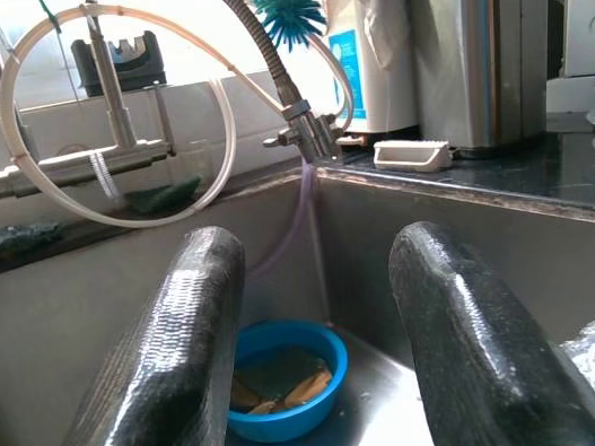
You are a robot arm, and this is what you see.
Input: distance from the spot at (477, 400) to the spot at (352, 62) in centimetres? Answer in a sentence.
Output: I'd say 51.7cm.
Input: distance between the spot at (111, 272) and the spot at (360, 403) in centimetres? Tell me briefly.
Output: Straight line: 29.1cm.
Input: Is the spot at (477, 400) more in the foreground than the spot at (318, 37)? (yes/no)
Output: Yes.
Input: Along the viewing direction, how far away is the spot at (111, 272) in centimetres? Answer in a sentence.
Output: It's 46.2cm away.
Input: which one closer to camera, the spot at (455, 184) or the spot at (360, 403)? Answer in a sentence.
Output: The spot at (455, 184) sits closer.
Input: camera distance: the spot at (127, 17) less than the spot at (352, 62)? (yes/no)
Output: Yes.
